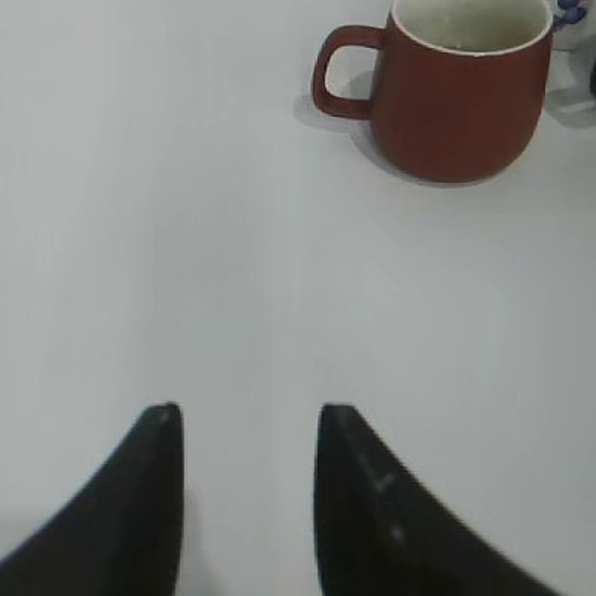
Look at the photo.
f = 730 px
What's the straight-line gap from fingertip to the cup near column 454, row 110? Report lengths in centimetres. Just the number.
29
